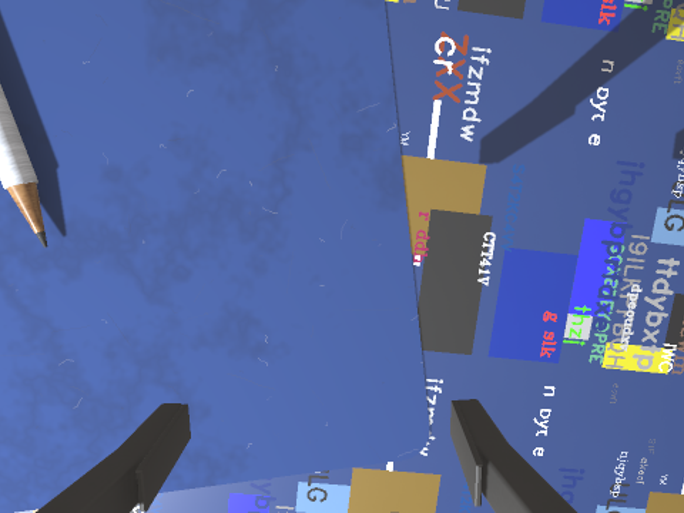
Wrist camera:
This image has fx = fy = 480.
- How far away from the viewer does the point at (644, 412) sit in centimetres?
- 23.0 cm
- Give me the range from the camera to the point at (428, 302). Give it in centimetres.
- 22.2 cm
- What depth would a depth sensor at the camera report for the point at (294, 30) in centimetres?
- 20.4 cm
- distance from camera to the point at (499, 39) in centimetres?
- 20.4 cm
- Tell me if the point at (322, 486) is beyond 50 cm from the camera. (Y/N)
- N
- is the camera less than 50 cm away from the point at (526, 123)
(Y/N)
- Y
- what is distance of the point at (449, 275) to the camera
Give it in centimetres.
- 22.0 cm
